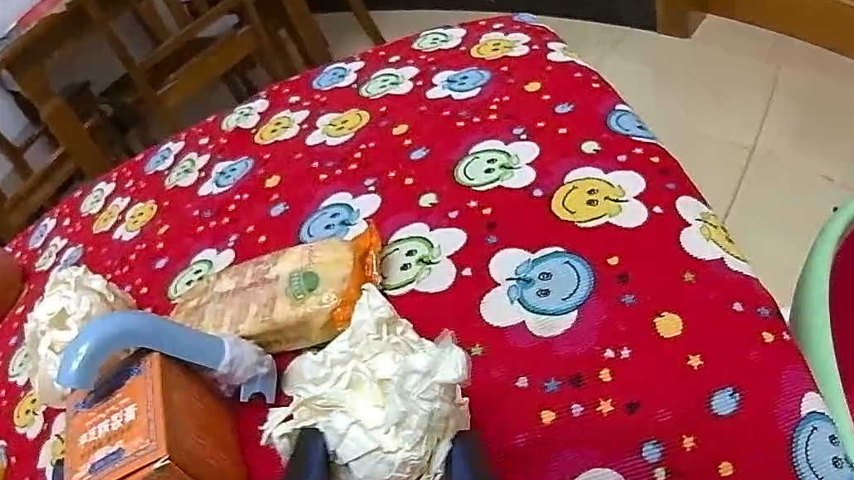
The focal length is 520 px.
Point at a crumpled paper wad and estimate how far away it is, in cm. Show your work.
Pixel: (380, 400)
Opposite edges: (334, 468), (451, 338)
Apparent span = √((451 - 334)² + (468 - 338)²) = 175 px
Actual span ≈ 4.1 cm
Distance = focal length × actual span / apparent span = 520 × 4.1 / 175 = 12.2 cm
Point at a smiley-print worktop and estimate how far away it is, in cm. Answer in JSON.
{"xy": [580, 276], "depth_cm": 16.2}
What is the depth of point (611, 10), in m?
1.308
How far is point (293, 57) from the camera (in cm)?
141.3
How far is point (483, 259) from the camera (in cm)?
18.1
